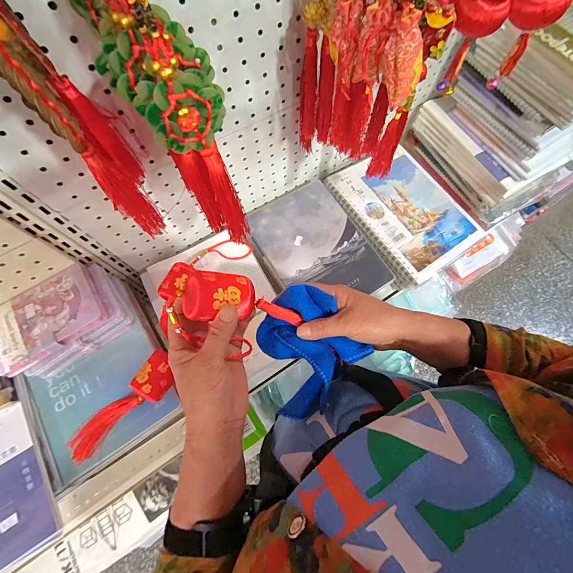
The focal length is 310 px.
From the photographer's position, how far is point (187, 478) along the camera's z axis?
299mm

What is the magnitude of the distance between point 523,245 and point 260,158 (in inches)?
58.19

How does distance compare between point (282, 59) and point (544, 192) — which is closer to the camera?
point (282, 59)

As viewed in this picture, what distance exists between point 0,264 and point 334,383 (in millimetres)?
452

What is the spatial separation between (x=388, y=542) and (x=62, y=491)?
0.467m

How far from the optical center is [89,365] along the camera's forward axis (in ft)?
1.705

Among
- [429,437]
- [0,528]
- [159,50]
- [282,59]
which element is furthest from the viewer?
[0,528]

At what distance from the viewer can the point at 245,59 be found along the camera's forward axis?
0.359 m

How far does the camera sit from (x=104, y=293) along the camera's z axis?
500 millimetres

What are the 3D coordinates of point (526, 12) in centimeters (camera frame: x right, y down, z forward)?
(24.1, -27.6, 28.9)

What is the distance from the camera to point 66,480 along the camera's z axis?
0.469 metres

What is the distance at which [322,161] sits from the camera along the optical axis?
62.9cm

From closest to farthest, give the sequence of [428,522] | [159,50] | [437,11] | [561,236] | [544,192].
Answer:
1. [159,50]
2. [428,522]
3. [437,11]
4. [544,192]
5. [561,236]

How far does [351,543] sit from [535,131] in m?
0.643

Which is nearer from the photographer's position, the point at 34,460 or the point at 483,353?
the point at 483,353

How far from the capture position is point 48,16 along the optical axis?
9.92 inches

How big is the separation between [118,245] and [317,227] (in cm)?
33.8

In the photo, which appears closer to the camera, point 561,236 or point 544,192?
point 544,192

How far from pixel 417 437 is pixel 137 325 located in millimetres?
443

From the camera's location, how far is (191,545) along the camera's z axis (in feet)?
0.947

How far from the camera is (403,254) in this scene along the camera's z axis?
0.581m

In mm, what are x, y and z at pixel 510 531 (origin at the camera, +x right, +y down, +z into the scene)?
(127, 138, 175)

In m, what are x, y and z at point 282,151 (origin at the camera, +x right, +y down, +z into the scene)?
(-0.004, -0.234, 0.536)
